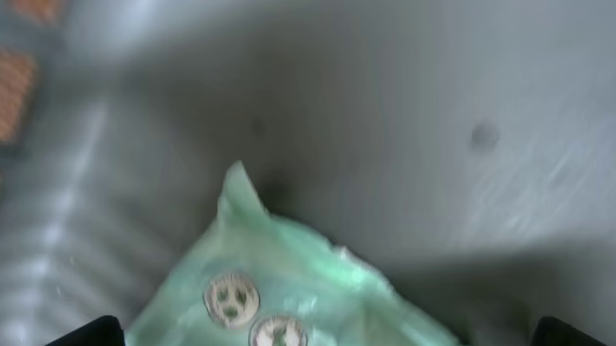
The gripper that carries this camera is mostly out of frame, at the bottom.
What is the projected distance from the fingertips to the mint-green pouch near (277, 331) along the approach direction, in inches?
0.2
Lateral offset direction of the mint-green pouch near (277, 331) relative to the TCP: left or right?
left
